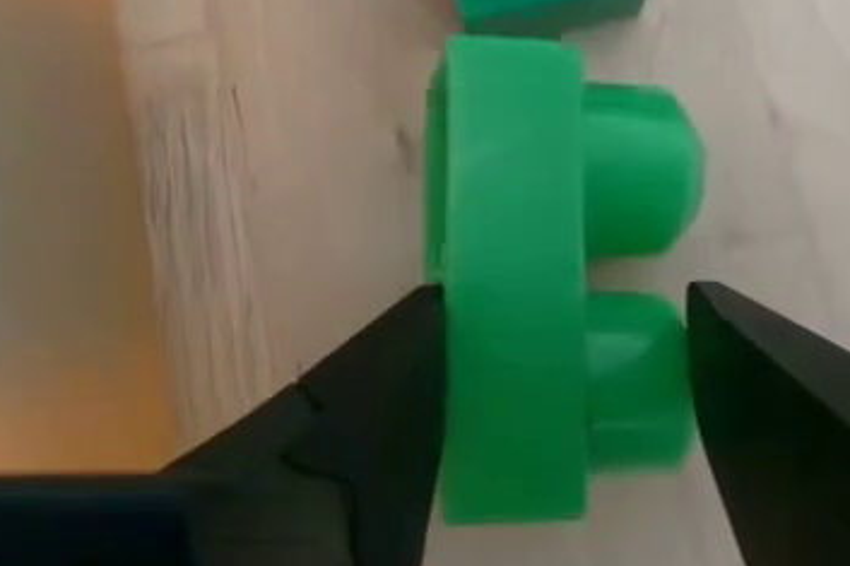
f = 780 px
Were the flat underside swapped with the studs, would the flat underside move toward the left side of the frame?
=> no
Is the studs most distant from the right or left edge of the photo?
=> left
